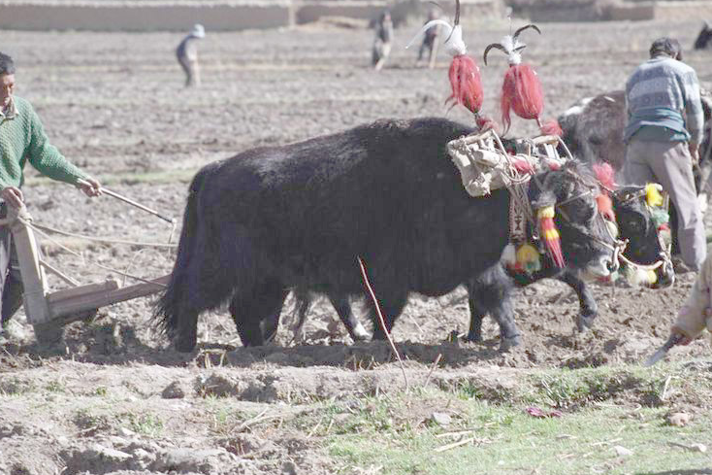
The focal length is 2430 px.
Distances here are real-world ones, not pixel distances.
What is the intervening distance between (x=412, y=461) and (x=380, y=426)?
3.04ft

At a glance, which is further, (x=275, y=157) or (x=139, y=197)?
(x=139, y=197)

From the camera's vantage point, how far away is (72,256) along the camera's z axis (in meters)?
20.1

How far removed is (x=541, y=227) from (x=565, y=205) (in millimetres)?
560

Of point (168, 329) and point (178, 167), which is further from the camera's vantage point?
point (178, 167)

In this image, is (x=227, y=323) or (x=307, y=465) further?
(x=227, y=323)

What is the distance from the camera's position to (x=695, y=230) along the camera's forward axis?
56.8ft

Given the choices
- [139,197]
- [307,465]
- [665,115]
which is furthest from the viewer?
[139,197]

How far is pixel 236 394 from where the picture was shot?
1248cm

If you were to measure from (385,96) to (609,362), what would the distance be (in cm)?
2942

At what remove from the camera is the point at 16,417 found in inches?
449

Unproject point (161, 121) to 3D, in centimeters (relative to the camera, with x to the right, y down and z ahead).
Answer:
(-295, -175, 3699)

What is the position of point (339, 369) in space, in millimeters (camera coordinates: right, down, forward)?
(-87, 721, 13307)

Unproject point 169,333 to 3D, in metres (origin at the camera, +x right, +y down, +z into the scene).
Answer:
(-1.19, 0.61, 15.51)

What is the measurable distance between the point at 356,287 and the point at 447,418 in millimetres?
3321

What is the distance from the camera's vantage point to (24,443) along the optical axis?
10781 millimetres

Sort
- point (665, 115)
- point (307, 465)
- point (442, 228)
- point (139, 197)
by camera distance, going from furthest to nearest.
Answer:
point (139, 197)
point (665, 115)
point (442, 228)
point (307, 465)

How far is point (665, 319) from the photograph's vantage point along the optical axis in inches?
639

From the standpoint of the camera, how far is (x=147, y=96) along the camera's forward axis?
44437 mm

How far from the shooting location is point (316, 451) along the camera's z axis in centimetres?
1074

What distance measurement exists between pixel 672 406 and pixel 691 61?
46.4 metres

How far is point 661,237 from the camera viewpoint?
15.3 m

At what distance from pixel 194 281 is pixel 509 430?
13.8 ft
